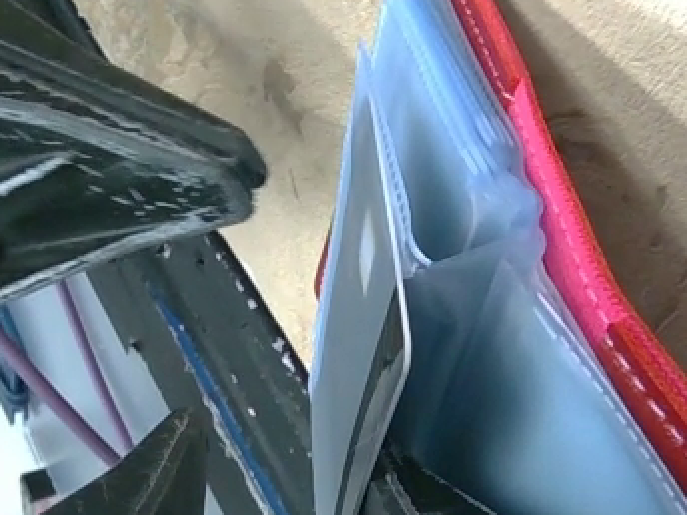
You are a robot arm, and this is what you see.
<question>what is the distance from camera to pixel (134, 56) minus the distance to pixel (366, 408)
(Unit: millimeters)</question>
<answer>Roughly 170 millimetres farther from the camera.</answer>
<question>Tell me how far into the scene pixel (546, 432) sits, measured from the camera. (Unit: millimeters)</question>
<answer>Looks like 106 millimetres.</answer>
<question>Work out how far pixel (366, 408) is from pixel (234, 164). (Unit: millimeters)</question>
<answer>53 millimetres or so.</answer>
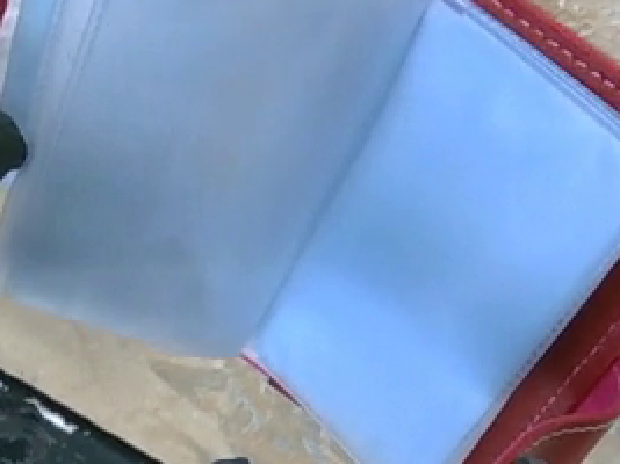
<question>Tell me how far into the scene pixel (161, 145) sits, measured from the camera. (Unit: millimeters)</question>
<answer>Looks like 170 millimetres.</answer>
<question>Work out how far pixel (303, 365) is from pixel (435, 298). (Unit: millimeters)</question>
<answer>38 millimetres or so.</answer>
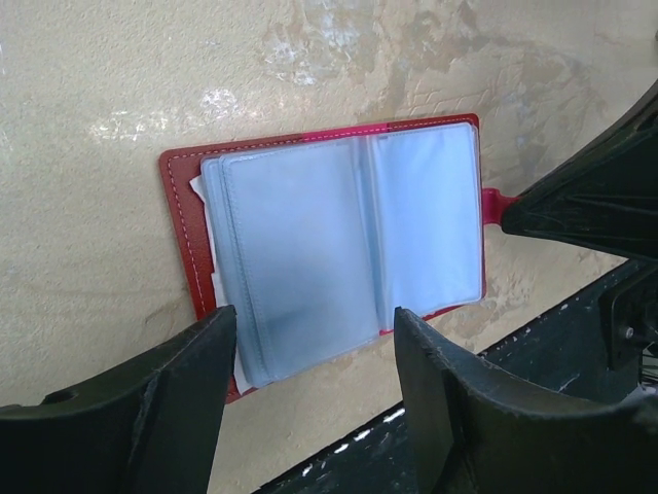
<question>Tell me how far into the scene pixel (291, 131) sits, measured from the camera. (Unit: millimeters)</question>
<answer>Looks like 168 millimetres.</answer>
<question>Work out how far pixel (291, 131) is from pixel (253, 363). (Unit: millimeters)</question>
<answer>98 millimetres or so.</answer>
